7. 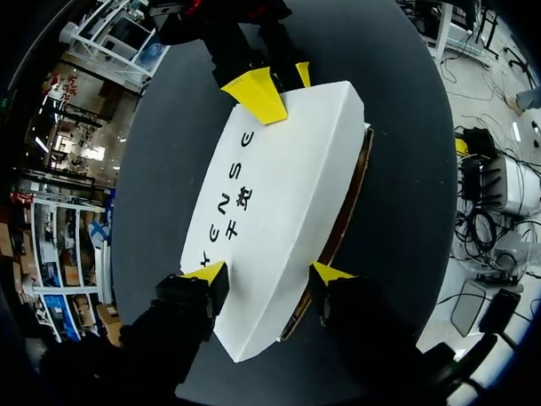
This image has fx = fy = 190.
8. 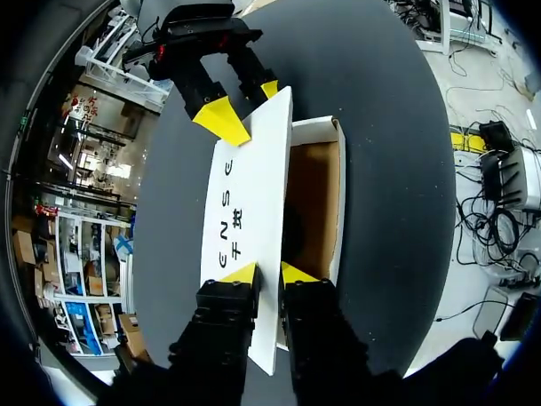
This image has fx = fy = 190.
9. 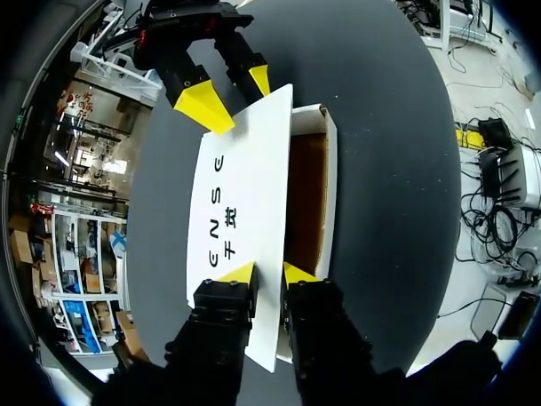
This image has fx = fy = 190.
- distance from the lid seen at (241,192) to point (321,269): 8 cm.
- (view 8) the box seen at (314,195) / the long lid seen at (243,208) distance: 7 cm.
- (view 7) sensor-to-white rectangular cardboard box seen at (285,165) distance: 11 cm.
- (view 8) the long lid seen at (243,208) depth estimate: 13 cm.
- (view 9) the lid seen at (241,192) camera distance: 12 cm.
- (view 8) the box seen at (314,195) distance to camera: 16 cm.
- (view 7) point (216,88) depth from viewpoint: 25 cm.
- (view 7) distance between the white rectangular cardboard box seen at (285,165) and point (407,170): 12 cm.
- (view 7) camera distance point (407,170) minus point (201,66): -15 cm.
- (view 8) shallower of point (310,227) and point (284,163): Point (284,163).
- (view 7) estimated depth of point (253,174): 12 cm.
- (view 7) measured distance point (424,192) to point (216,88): 31 cm.
